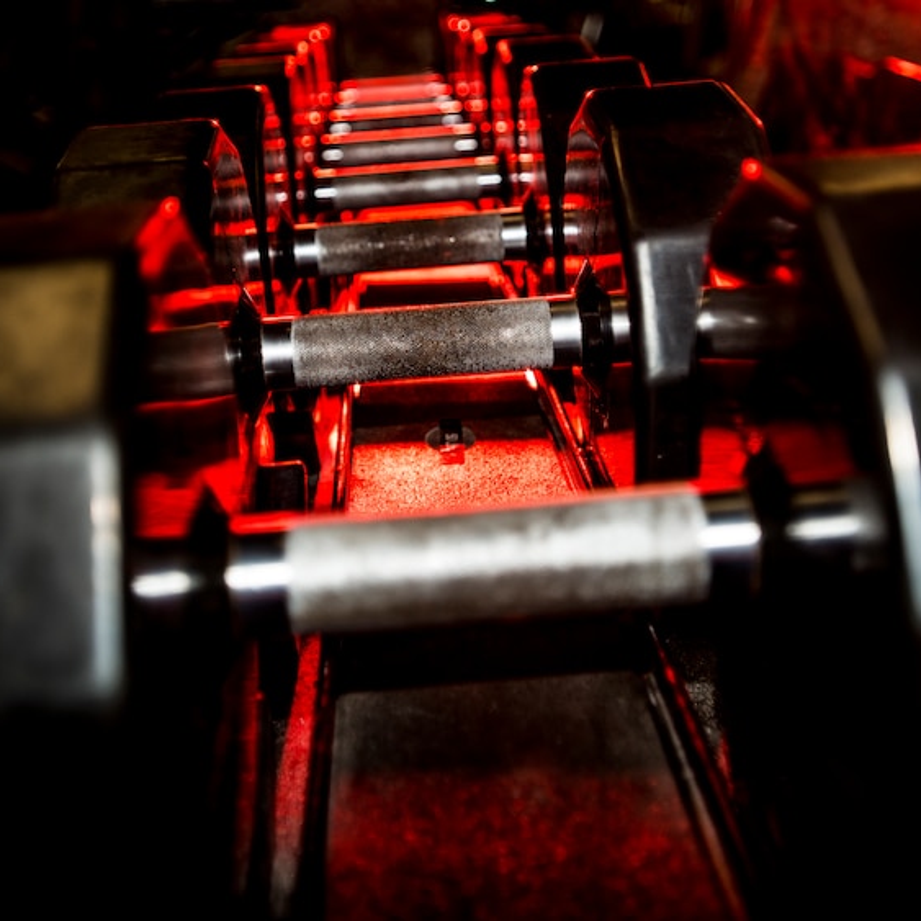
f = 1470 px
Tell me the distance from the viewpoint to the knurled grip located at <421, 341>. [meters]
Approx. 0.460 m.
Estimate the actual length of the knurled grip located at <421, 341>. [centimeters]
Approx. 8.2 cm.
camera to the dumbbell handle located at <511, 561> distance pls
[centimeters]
Approx. 32.3 cm.
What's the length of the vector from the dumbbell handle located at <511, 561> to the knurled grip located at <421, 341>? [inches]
Approx. 6.1 in.
